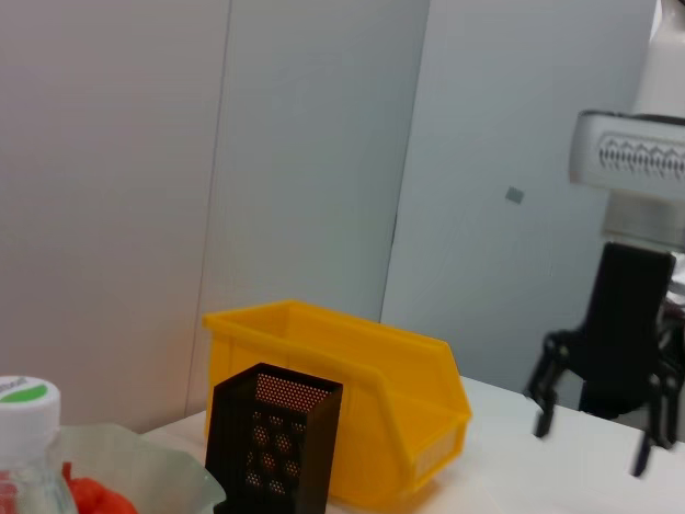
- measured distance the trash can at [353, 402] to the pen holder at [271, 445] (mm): 97
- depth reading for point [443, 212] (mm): 1055
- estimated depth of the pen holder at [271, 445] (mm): 443
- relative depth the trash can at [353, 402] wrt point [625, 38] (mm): -532
